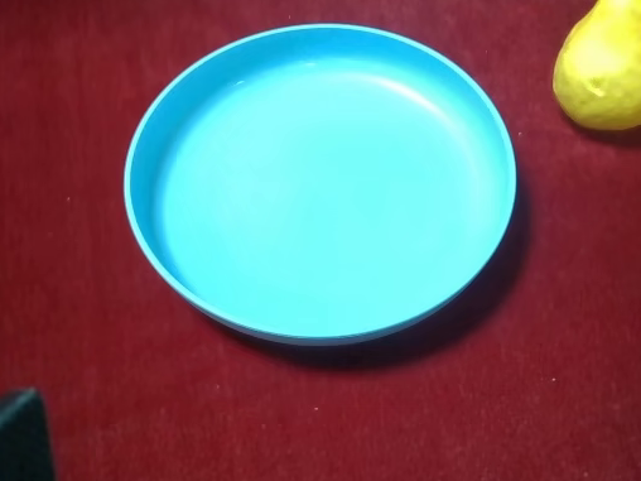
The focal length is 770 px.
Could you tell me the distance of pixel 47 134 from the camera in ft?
1.568

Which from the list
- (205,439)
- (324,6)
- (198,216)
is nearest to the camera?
(205,439)

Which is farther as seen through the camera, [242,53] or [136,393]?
[242,53]

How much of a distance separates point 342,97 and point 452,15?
106 millimetres

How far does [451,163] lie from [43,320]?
24.0 cm

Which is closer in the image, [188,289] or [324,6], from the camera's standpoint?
[188,289]

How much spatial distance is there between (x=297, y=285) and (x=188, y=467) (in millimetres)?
105

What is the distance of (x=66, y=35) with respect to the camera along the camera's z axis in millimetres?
523

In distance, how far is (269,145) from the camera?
1.508ft

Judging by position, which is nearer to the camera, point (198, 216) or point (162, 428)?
point (162, 428)

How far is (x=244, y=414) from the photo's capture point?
37.6cm

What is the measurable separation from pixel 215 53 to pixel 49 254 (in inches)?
5.92

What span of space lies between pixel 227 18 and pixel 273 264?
0.201 metres

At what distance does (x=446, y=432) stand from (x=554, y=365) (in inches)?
2.58

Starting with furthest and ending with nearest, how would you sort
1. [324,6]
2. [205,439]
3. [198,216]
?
[324,6], [198,216], [205,439]

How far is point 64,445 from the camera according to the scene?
37.3cm

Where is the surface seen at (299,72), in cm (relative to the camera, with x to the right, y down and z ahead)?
(-1.3, -10.5, 48.3)

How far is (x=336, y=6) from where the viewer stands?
0.526 m

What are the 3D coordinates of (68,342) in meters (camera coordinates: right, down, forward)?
(-0.130, 0.053, 0.402)

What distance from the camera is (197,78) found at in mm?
459

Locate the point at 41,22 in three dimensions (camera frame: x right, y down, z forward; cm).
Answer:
(-19.0, -14.9, 53.2)

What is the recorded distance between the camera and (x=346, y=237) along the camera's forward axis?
16.64 inches

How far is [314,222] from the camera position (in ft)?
1.409
